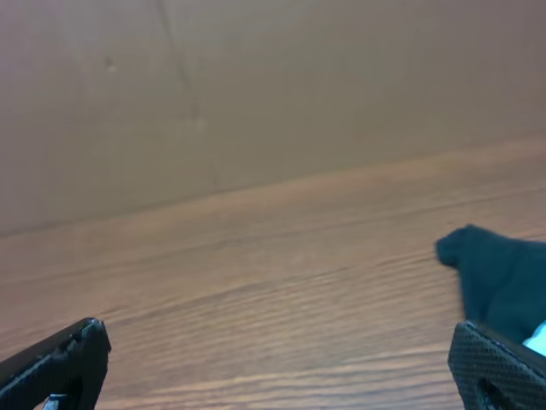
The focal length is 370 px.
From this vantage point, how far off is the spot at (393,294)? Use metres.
0.363 metres
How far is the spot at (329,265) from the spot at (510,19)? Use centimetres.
45.1 centimetres
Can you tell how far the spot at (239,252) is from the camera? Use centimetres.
48.3 centimetres
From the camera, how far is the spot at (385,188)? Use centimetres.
54.7 centimetres
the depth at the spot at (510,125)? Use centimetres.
60.0 centimetres
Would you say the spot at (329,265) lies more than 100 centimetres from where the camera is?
no
